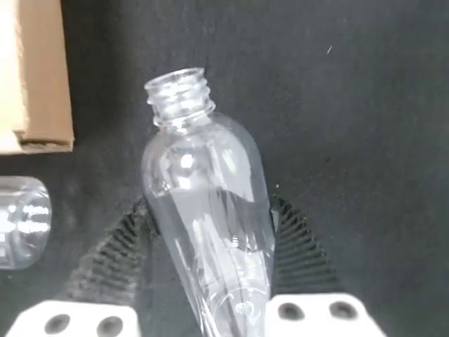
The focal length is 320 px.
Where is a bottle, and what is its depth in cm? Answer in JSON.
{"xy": [25, 206], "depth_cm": 14.5}
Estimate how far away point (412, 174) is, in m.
0.175
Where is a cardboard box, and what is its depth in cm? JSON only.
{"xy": [35, 95], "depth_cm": 12.3}
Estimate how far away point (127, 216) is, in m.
0.115
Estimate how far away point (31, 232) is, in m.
0.146
